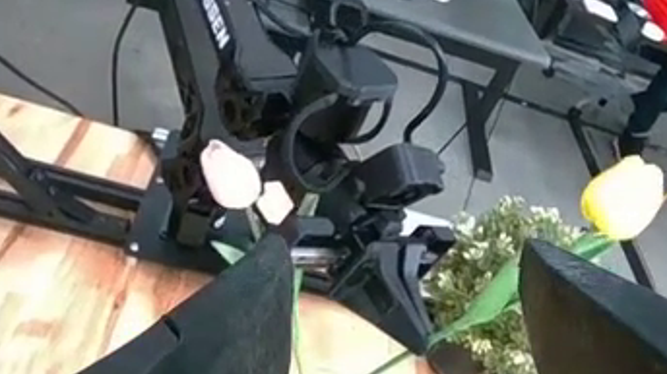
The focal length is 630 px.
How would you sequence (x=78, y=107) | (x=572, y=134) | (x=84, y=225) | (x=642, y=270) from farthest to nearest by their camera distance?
(x=572, y=134) > (x=642, y=270) > (x=78, y=107) > (x=84, y=225)

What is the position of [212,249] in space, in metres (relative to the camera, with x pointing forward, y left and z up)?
(0.688, 0.130, -0.066)

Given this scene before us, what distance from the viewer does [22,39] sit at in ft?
7.32

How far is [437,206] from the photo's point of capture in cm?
228.7

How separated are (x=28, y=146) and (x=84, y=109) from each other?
1433 millimetres

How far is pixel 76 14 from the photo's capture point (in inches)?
97.02

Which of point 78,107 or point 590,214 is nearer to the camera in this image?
point 590,214

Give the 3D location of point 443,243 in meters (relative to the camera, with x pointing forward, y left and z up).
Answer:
(0.514, -0.090, -0.045)

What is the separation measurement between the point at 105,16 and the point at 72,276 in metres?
2.14

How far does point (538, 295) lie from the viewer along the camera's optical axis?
0.10 metres

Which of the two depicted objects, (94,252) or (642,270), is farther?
(642,270)

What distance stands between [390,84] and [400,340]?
0.18 m

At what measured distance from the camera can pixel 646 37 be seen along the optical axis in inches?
80.49

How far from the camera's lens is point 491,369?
583mm

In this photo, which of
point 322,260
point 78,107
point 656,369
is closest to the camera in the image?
point 656,369

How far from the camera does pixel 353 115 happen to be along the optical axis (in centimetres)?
46.9

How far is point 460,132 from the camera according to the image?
8.928 feet

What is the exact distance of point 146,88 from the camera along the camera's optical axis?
7.398ft

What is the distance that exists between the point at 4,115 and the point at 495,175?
6.858ft

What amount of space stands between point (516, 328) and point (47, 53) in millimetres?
2125

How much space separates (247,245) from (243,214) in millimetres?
35

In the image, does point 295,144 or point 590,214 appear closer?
point 590,214

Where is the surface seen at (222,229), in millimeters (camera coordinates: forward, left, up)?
(688, 119, -45)
